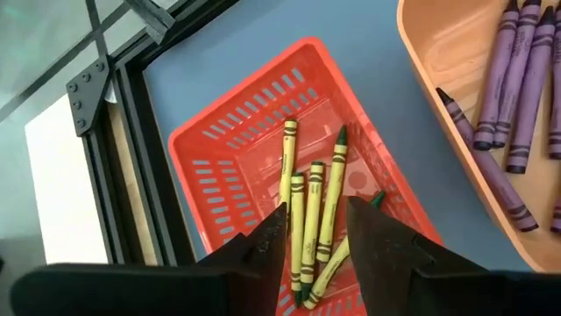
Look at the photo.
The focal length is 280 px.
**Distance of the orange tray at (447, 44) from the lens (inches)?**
I'd say 6.8 inches.

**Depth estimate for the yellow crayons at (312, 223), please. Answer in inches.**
Somewhere near 7.5 inches.

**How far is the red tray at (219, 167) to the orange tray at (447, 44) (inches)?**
Looks like 6.7 inches.

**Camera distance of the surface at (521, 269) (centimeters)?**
15.6 centimeters.

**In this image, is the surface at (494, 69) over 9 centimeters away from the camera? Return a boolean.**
true

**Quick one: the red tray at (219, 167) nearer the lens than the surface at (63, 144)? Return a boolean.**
true

